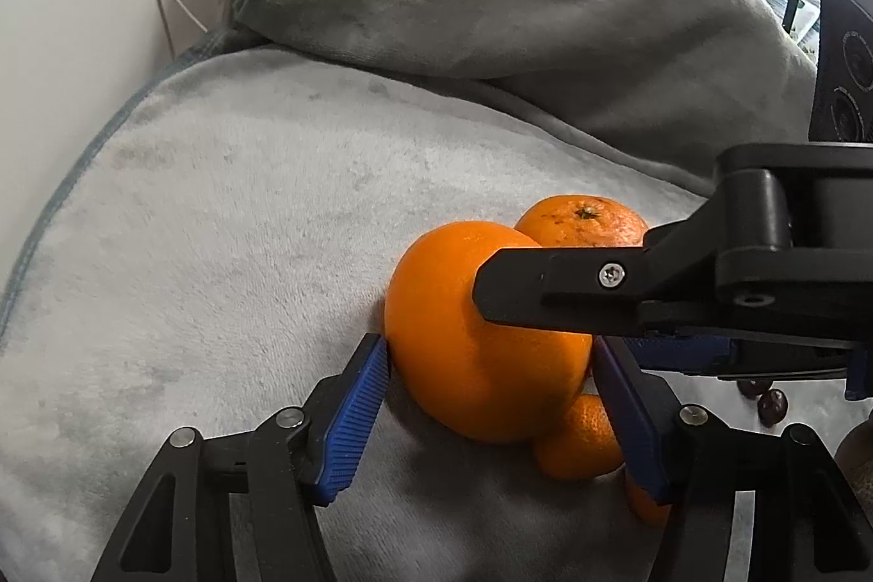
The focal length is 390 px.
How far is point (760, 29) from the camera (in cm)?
24.0
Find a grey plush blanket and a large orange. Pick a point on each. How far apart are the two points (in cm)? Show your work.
Grey plush blanket: at (209, 263), depth ≈ 12.2 cm
Large orange: at (490, 381), depth ≈ 9.7 cm
Offset in the image plane ≈ 11.1 cm
Depth offset = 12.2 - 9.7 = 2.5 cm
Distance = √(offset in the image plane² + depth offset²) = √(11.1² + 2.5²) = 11.4 cm
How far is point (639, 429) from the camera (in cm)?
7.4
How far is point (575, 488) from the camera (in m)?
0.124
